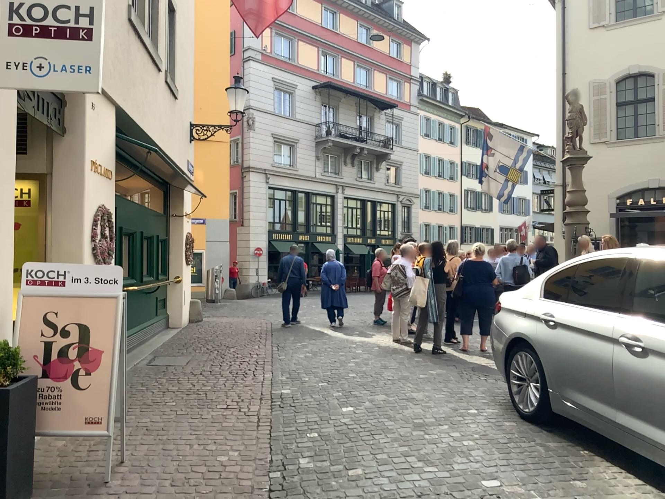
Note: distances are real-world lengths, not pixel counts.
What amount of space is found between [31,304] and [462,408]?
3.58 m

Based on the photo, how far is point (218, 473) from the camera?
12.0 ft

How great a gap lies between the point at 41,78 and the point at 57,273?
4.08ft

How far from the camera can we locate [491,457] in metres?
3.78

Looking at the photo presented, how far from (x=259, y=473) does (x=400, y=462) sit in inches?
36.9

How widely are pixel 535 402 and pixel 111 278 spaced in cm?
337

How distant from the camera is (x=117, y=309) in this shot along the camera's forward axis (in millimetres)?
3633

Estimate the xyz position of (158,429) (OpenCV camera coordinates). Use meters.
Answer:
(-1.33, 1.42, 4.39)

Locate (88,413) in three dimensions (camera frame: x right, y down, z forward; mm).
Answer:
(-1501, 1028, 3486)

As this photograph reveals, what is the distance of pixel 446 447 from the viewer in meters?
4.00

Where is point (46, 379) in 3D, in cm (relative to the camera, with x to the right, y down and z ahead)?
(-178, 82, 351)

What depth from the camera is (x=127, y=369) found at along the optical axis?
12.5ft

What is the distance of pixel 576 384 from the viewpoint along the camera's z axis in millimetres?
3861

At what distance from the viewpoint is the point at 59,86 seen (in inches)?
132

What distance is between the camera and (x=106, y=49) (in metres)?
3.40

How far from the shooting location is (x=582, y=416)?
3848 millimetres
